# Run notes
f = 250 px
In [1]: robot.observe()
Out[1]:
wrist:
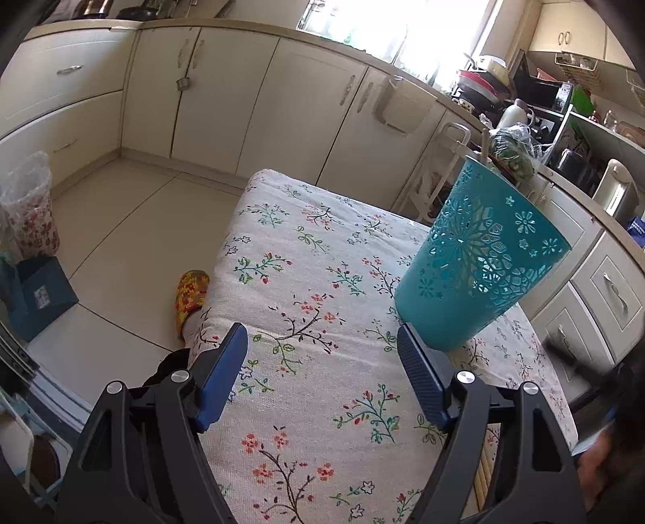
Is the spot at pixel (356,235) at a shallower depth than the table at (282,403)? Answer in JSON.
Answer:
{"result": false}
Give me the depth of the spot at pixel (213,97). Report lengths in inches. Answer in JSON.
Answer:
{"result_in": 32}
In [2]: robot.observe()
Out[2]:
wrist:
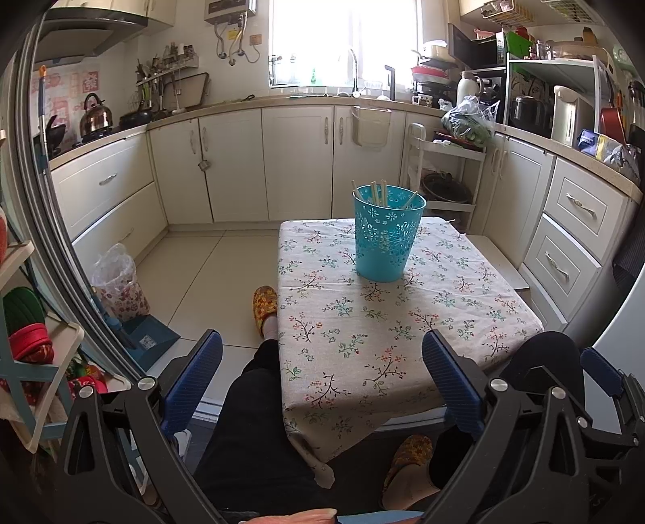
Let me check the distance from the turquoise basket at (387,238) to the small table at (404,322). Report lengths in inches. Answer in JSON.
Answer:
{"result_in": 6}
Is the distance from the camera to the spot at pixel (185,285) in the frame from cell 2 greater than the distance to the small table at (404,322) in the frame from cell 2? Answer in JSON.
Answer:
{"result": true}
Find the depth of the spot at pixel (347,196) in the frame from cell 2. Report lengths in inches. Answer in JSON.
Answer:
{"result_in": 53}
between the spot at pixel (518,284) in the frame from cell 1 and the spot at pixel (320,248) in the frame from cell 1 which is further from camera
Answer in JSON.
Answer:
{"result": "spot at pixel (320,248) in the frame from cell 1"}
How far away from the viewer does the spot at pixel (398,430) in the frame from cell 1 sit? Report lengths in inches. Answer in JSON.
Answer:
{"result_in": 5}
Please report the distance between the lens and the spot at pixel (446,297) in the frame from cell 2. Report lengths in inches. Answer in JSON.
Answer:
{"result_in": 17}
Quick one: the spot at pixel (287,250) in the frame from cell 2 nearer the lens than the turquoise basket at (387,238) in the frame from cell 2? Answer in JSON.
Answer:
{"result": false}
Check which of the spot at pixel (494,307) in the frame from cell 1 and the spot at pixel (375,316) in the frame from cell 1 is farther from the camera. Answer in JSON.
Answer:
{"result": "spot at pixel (375,316) in the frame from cell 1"}
